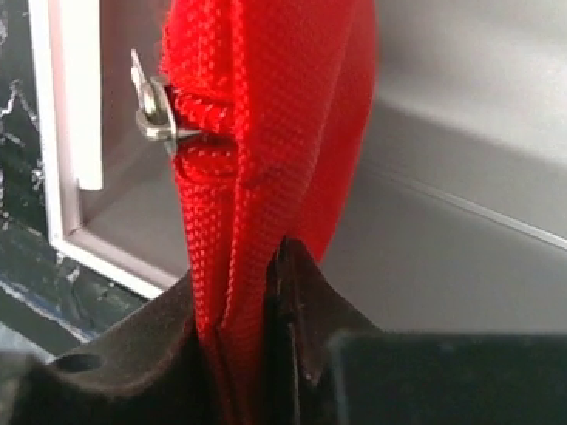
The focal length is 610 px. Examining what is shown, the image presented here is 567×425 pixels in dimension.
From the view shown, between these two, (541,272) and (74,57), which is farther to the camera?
(541,272)

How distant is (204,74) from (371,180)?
0.666 ft

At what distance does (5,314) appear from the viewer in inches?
20.11

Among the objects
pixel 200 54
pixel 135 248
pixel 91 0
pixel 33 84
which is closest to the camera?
pixel 200 54

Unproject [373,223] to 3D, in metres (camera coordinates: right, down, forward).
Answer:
(0.038, 0.004, 0.256)

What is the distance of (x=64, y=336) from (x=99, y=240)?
0.308 metres

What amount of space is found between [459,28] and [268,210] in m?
0.169

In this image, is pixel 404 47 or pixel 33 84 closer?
pixel 404 47

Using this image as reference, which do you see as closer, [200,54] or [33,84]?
[200,54]

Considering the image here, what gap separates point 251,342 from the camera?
0.097m

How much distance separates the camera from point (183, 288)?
0.105 m

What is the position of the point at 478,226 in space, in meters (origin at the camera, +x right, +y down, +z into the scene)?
(0.083, 0.006, 0.258)

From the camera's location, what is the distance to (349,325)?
8.9 centimetres

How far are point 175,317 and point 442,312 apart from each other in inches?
6.11

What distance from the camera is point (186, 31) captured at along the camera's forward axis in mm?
79

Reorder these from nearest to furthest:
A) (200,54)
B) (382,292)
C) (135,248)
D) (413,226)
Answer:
(200,54)
(135,248)
(382,292)
(413,226)

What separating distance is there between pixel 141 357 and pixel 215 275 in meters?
0.018

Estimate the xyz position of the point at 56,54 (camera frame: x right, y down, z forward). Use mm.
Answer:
(-64, -44, 168)

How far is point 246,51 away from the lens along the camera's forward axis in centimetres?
7.7

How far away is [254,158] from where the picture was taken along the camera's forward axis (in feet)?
0.271

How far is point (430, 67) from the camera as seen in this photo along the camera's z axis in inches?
9.40

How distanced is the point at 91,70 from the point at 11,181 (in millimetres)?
272

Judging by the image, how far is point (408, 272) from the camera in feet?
0.781
